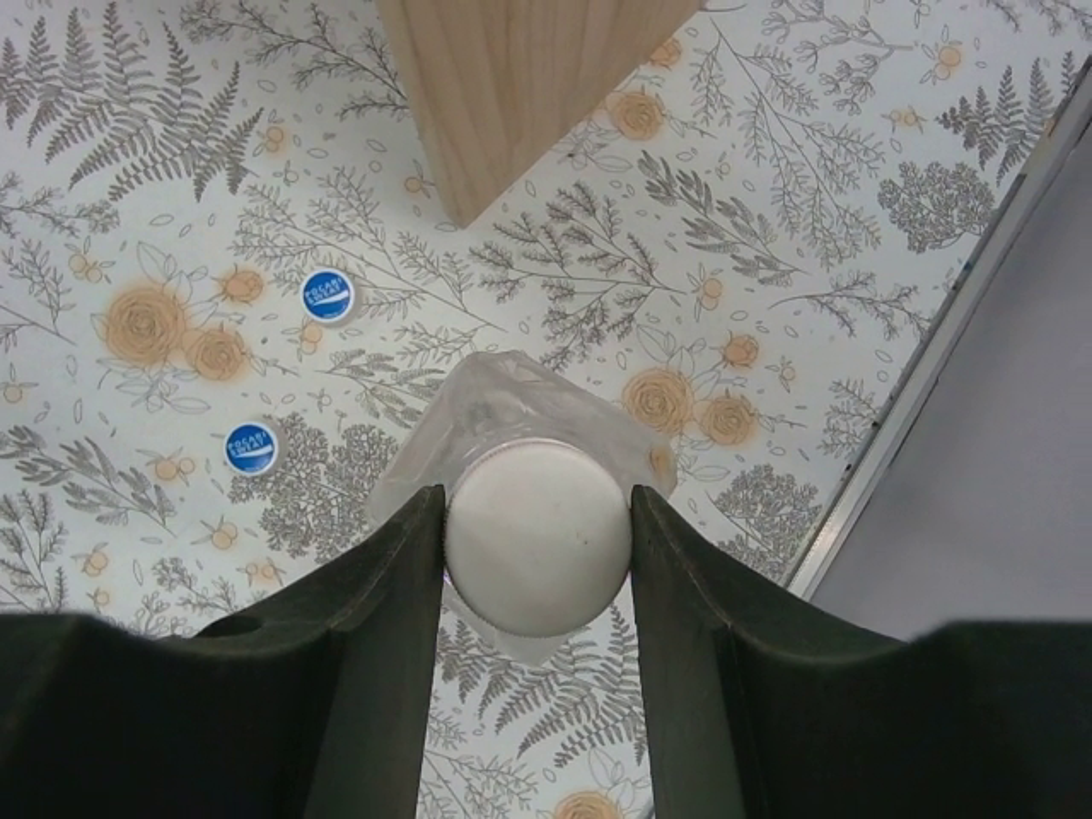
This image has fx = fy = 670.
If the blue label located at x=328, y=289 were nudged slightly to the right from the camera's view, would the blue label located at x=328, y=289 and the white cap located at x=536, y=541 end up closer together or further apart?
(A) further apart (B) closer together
(B)

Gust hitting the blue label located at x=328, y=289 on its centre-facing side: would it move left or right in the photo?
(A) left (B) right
(A)

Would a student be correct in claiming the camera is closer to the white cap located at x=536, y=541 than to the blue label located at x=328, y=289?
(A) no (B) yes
(B)

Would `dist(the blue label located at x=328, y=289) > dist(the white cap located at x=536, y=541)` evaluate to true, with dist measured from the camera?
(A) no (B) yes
(B)

